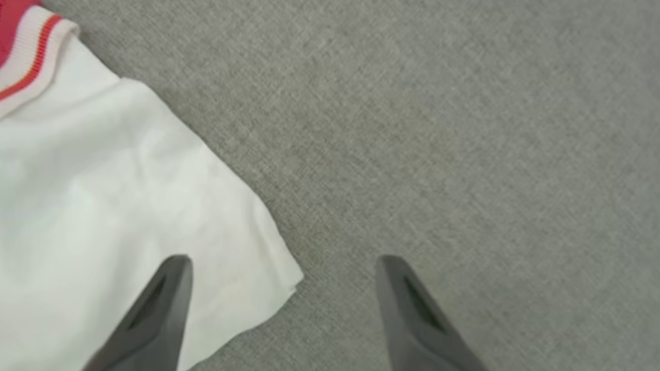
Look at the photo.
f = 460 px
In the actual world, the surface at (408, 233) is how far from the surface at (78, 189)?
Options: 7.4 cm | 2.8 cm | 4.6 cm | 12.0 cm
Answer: 12.0 cm
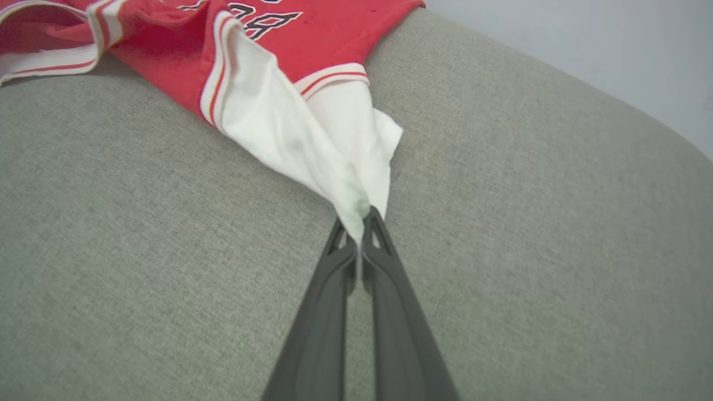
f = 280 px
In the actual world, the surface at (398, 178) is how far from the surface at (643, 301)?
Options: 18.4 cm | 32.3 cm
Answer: 18.4 cm
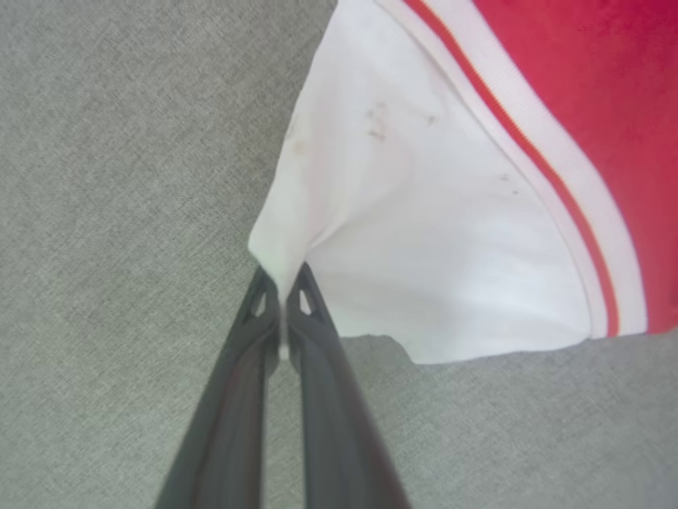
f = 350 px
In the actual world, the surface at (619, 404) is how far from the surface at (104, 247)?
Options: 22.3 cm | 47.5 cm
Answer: 22.3 cm
